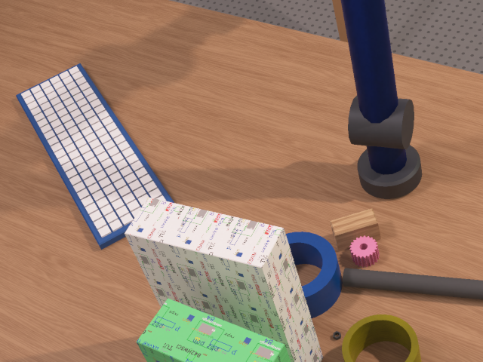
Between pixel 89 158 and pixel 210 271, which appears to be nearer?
pixel 210 271

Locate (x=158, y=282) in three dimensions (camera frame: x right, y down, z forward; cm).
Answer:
(-10.0, 12.1, 116.0)

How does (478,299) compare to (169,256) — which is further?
(478,299)

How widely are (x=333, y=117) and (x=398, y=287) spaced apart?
1.202 ft

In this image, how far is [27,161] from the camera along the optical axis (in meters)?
1.634

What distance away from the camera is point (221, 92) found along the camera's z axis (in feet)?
5.385

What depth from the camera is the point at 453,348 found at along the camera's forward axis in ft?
3.966

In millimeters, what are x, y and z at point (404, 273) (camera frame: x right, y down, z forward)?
(214, 122, 1277)

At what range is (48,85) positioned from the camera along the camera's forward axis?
68.32 inches

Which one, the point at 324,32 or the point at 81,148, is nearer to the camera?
the point at 81,148

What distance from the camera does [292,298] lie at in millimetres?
1114

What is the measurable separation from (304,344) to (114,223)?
0.417m

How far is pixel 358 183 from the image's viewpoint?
4.694 ft

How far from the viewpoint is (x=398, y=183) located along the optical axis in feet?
4.497

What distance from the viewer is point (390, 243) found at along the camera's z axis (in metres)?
1.343

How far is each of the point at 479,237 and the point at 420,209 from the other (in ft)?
0.318

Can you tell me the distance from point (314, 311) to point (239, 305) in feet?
0.648
